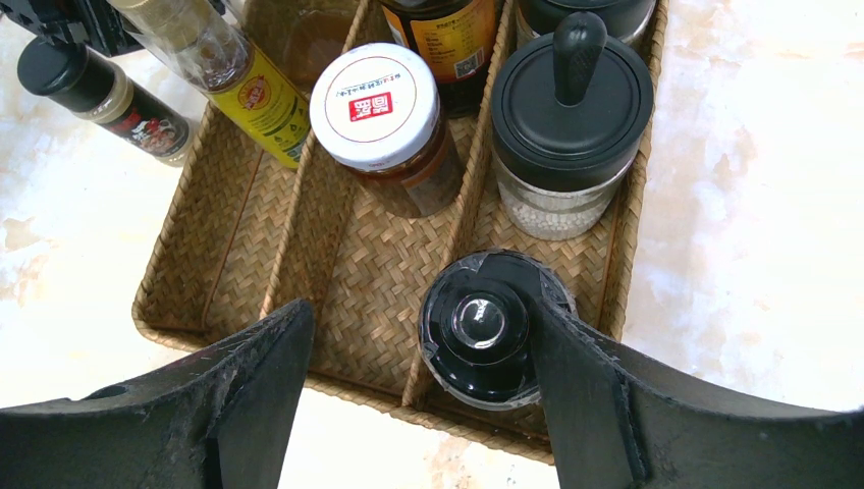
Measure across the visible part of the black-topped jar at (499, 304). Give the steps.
True size ≈ 5.6 cm
Opposite edges: (459, 399), (522, 254)
Apparent size = √((522 - 459)² + (399 - 254)²) = 158 px
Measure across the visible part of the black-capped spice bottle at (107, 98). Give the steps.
True size ≈ 3.6 cm
Opposite edges: (95, 121), (122, 70)
Apparent size = √((122 - 95)² + (121 - 70)²) = 58 px
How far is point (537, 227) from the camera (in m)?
0.247
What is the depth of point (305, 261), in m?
0.258
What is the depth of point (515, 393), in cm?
14.7
